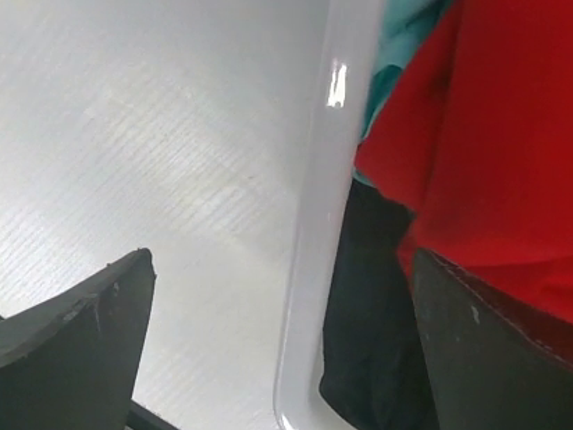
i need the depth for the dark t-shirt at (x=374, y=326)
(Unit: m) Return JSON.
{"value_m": 0.184}

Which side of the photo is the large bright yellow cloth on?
The right, but it's red, not yellow.

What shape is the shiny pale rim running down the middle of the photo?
A long, slightly curved strip

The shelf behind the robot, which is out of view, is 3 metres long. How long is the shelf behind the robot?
The shelf is 3 metres long.

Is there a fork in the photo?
No, there is no fork in the photo.

